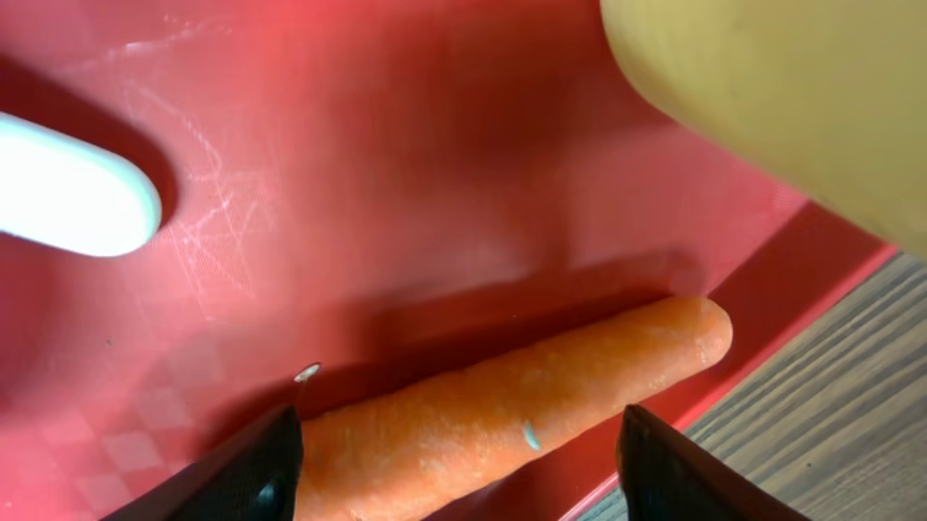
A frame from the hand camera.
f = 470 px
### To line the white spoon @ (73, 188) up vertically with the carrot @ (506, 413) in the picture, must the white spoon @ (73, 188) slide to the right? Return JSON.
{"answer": "yes"}

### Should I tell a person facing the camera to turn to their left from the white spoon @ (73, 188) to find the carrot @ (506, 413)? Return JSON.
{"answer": "yes"}

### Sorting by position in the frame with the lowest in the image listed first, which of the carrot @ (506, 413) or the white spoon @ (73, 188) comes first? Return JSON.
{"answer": "the carrot"}

